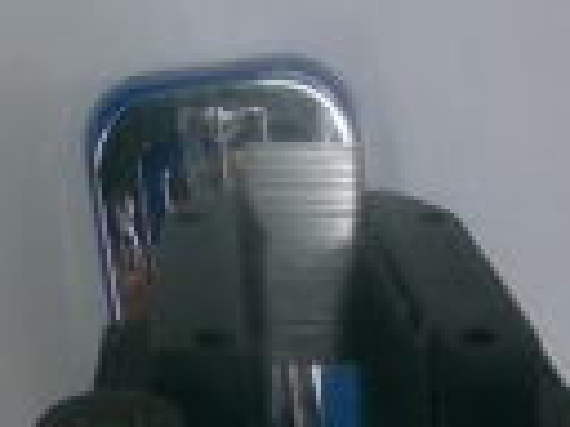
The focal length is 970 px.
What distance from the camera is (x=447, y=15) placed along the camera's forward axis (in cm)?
21.2

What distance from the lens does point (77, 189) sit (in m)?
0.209

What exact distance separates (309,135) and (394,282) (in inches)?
4.24

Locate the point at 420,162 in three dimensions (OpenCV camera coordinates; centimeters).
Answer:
(2.9, -1.1, 21.6)

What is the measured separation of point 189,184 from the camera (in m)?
0.191

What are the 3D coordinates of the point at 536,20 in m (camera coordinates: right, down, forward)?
(0.054, -0.042, 0.214)

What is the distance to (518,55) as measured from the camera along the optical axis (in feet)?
0.703

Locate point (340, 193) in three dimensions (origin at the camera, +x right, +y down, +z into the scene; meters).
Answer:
(0.006, -0.002, 0.105)

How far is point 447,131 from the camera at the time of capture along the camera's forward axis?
0.215 metres

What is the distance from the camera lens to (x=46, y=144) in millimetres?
208

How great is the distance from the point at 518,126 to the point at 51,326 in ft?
0.368

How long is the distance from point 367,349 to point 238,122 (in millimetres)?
104

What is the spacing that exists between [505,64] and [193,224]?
0.134m

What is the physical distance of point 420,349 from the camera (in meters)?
0.079

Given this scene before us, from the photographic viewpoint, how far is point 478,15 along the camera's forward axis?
21.3 cm

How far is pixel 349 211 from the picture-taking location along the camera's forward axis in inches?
4.10
